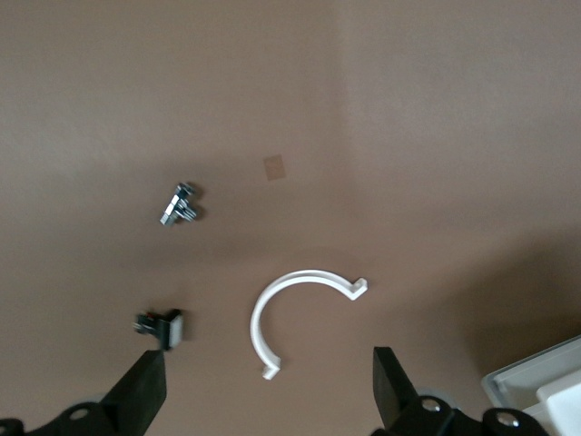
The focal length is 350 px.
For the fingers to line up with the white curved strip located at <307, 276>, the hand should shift three centimetres to the right.
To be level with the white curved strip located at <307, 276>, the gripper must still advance thirty-one centimetres.
